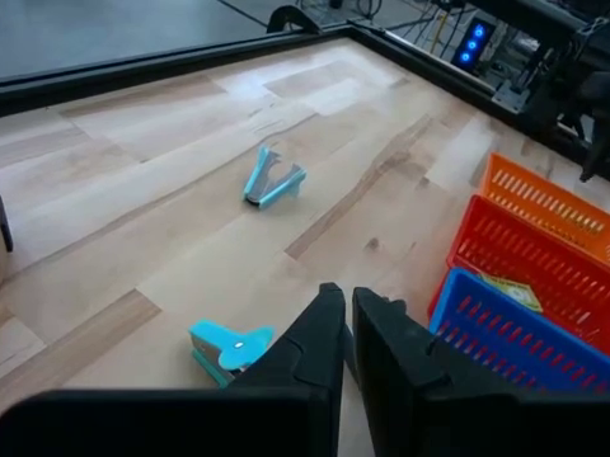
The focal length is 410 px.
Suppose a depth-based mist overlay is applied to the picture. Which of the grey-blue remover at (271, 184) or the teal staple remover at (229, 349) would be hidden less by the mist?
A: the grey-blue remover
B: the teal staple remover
B: the teal staple remover
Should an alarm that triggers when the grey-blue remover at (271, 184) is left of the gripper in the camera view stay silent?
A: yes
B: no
B: no
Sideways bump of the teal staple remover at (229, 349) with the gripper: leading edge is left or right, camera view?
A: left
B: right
A: left
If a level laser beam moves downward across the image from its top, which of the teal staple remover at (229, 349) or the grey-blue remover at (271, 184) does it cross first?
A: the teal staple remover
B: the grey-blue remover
B: the grey-blue remover
